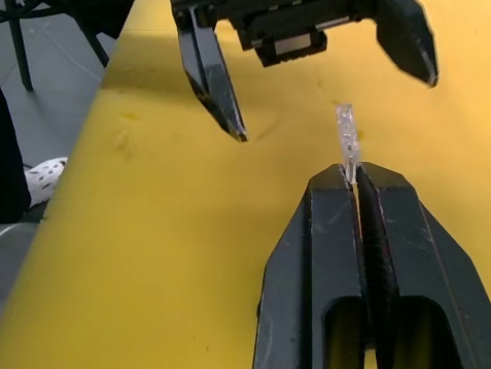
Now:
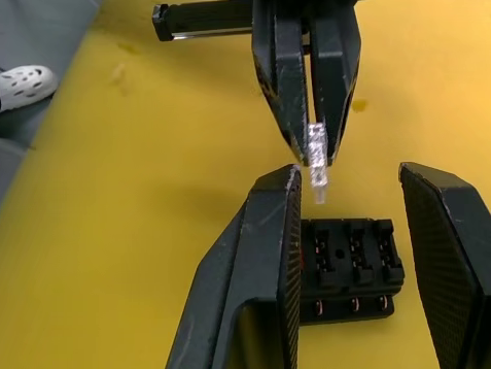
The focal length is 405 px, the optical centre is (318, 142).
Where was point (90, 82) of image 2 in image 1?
[96, 151]
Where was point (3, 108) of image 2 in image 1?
[33, 203]
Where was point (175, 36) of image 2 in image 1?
moved
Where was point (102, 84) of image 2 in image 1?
[107, 150]
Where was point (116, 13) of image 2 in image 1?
[117, 86]
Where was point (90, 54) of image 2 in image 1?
[94, 125]
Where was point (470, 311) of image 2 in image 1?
on the gripper
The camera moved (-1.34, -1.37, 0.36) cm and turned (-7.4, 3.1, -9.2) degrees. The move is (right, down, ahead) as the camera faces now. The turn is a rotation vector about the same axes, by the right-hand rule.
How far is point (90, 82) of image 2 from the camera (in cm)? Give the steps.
Same point in image 1: (96, 151)
Lens distortion: small
Without the rotation = (96, 151) rotated by (7.4, -3.1, 9.2) degrees = (70, 59)
Shift in y = 59 - 82 = -23 px
Pixels from centre = 59 - 142 = -83 px
Depth = (focal length * move down - pixels from centre * move ahead) / shift = (405 * (-1.37) - (-83) * 0.36) / (-23) = (-554.85 - (-29.88)) / (-23) = -524.97 / (-23) = 22.8 cm
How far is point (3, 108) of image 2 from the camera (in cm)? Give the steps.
Same point in image 1: (33, 203)
Lens distortion: too large to triangulate
Estimated depth ~ 97.8 cm
